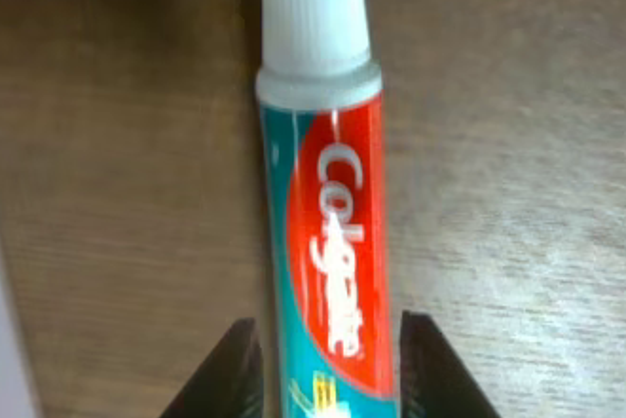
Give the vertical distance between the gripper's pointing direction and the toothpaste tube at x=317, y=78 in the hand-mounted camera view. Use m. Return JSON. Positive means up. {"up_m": 0.038}
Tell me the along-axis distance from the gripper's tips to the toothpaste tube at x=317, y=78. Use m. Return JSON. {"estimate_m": 0.019}
